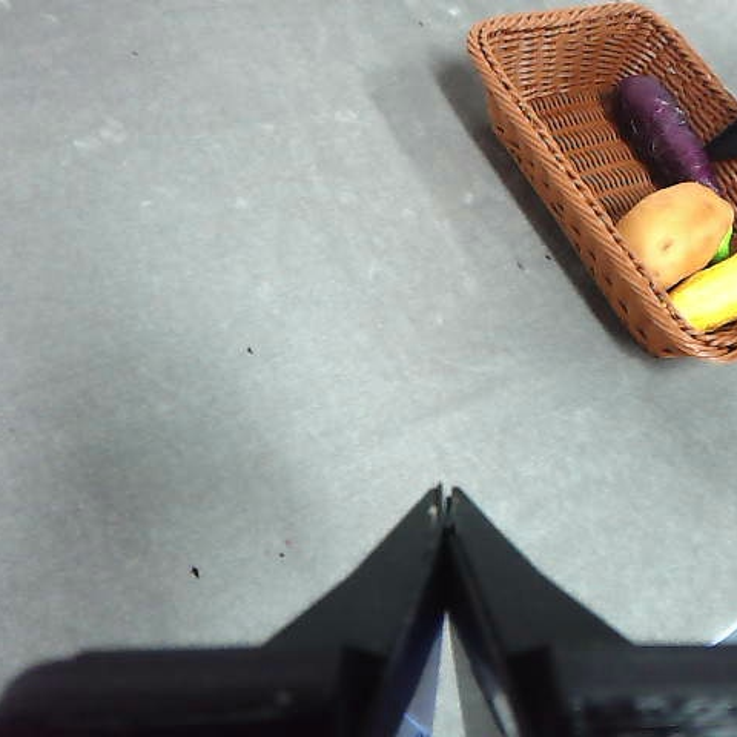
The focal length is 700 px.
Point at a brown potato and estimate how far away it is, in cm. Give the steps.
Position in the image: (680, 223)
Endpoints: (654, 192), (707, 262)
Span in the image = √((707 − 654)² + (262 − 192)²) = 88 px
True span ≈ 5.6 cm
Distance from the camera = focal length × true span / span in the image = 700 × 5.6 / 88 = 44.5 cm
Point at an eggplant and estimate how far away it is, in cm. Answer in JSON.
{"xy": [653, 122], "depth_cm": 52.4}
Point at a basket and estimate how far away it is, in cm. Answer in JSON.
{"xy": [550, 68], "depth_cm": 53.6}
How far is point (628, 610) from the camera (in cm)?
37.6
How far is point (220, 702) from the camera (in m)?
0.052
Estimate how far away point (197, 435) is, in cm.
35.4
